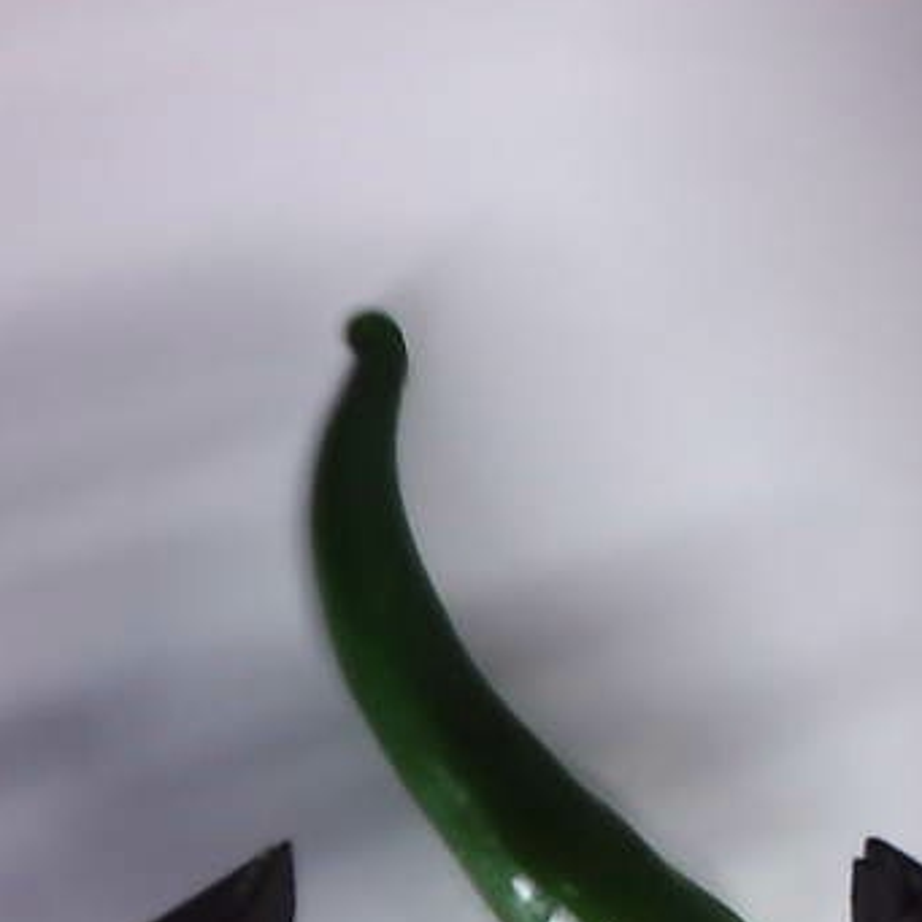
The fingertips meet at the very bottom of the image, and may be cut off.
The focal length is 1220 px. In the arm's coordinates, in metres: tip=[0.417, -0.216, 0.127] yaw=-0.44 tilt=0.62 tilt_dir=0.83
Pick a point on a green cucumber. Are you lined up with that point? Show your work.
Green cucumber: at (506, 758)
Going straight down, the gripper lands at: (475, 904)
Offset right in the image ~ 0.004 m
Offset up in the image ~ 0.025 m
Image right, in the arm's axes = (cos(yaw), sin(yaw)) = (cos(-0.44), sin(-0.44)) = (0.905, -0.426)
Image up, in the arm's axes = (-sin(yaw), cos(yaw)) = (0.426, 0.905)
Move = offset right * image right + offset up * image up = 0.004 * (0.905, -0.426) + 0.025 * (0.426, 0.905) = (0.014, 0.021) m
New position = tip + move = (0.417, -0.216) + (0.014, 0.021) = (0.431, -0.195) m
Distance to move = sqrt(0.014**2 + 0.021**2) = 0.025 m
Lined up (within 0.02 m)? 0.025 >= 0.02, so no
